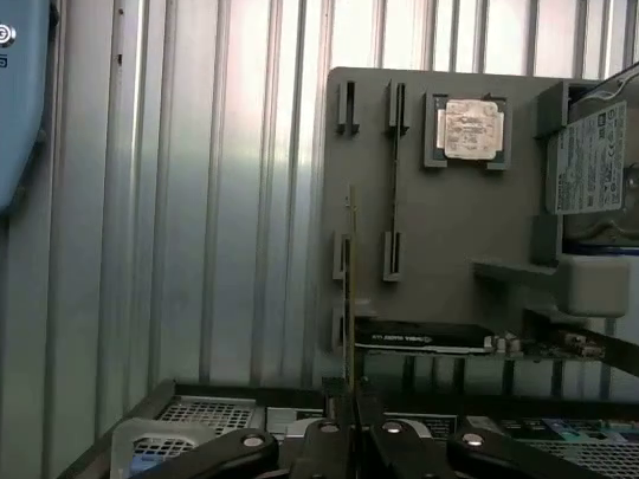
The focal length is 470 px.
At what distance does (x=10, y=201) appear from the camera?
32.7 centimetres

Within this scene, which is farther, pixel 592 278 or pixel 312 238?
pixel 312 238

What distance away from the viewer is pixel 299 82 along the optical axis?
0.361 metres

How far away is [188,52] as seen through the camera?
36.1 centimetres

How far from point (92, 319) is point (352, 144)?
9.39 inches

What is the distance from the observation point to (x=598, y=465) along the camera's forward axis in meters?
0.273

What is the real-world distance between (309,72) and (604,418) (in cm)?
34.6

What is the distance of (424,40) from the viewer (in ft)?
1.191

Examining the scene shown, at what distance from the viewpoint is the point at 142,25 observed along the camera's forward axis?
36.2 cm

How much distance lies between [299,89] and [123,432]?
0.262 meters

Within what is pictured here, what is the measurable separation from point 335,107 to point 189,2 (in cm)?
13.9

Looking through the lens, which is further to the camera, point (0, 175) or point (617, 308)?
point (0, 175)

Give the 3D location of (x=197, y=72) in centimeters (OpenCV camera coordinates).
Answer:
(-9.4, -12.8, 36.1)

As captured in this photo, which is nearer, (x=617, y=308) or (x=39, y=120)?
(x=617, y=308)

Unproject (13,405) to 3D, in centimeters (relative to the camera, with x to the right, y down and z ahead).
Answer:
(-23.3, 12.7, 35.4)

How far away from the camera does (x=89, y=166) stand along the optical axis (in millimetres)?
359

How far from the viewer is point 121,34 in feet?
1.193

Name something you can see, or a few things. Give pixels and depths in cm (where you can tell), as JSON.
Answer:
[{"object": "hard drive", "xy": [627, 155], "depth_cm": 25.3}, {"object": "tray", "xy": [450, 232], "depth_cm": 35.1}, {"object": "ram", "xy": [349, 267]}, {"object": "expansion card", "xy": [450, 338], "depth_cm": 28.0}, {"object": "CPU", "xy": [472, 129], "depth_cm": 34.0}]
